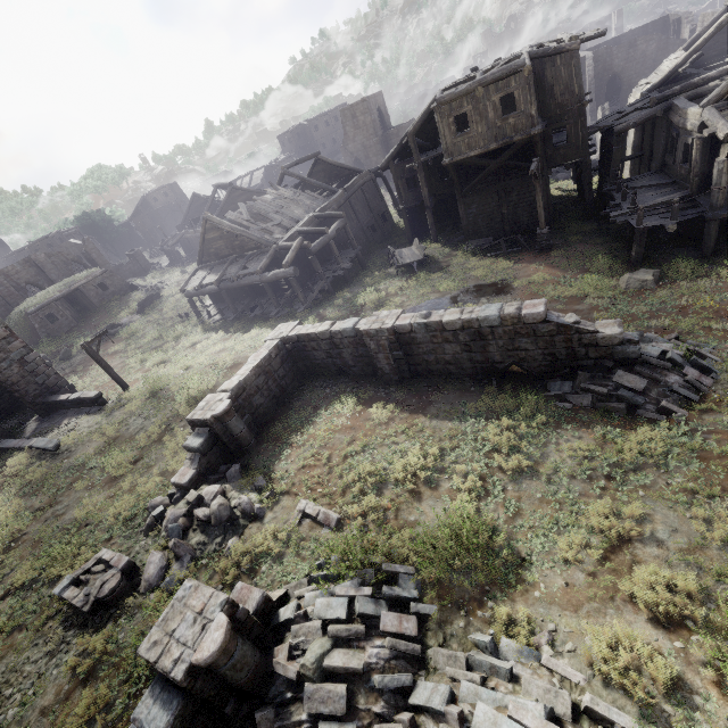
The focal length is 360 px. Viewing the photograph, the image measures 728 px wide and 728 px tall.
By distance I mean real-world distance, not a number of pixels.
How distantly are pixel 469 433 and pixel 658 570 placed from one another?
5.11 metres

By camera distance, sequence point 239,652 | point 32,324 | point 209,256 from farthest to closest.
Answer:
point 32,324, point 209,256, point 239,652

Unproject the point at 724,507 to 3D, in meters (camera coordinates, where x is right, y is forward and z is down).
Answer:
(6.70, 6.77, 2.68)

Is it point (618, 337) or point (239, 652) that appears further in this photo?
point (618, 337)

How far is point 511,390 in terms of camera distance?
11789 millimetres

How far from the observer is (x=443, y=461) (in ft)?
33.4

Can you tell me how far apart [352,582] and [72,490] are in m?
12.8

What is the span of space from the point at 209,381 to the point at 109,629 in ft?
33.1

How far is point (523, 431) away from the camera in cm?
1011

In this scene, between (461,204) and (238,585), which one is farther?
(461,204)

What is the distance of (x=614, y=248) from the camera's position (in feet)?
59.6

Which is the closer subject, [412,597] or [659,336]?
[412,597]

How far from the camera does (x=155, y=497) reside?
12414mm

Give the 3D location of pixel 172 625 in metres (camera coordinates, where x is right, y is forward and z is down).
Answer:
(-3.45, 6.54, 4.69)

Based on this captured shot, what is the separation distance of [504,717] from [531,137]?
2302cm

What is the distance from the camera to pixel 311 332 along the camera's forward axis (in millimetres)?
14703

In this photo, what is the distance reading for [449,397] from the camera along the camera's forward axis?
12.4m

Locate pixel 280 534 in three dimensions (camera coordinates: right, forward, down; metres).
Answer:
(-2.16, 9.41, 4.40)

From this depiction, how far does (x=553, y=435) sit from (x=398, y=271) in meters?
16.4

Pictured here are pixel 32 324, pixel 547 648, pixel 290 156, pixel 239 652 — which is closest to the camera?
pixel 547 648

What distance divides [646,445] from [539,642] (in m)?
5.40

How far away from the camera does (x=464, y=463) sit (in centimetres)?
983

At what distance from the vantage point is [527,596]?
6777 mm
